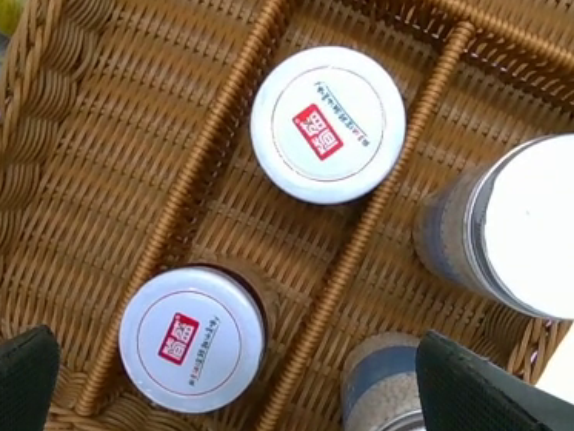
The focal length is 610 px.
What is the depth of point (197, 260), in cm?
34.4
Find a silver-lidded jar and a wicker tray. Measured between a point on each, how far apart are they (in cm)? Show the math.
Silver-lidded jar: at (559, 230), depth ~ 18.0 cm
Wicker tray: at (165, 36), depth ~ 33.1 cm
Difference across the image ~ 18.5 cm
Depth difference = 33.1 - 18.0 = 15.1 cm
Straight-line distance = sqrt(difference across the image**2 + depth difference**2) = sqrt(18.5**2 + 15.1**2) = 23.9 cm
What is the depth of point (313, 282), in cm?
34.0
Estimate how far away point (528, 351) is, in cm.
28.4
